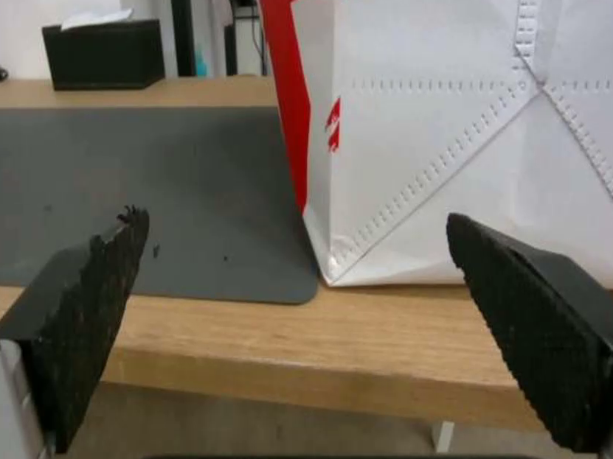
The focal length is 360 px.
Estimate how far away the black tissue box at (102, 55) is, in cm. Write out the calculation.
Real size ≈ 22.7 cm
Opposite edges: (48, 59), (162, 52)
Apparent size = √((162 − 48)² + (59 − 52)²) = 114 px
Distance from the camera = focal length × real size ÷ apparent size = 360 × 22.7 ÷ 114 = 71.7 cm
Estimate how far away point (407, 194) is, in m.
0.234
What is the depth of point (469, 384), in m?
0.215
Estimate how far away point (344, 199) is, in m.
0.240
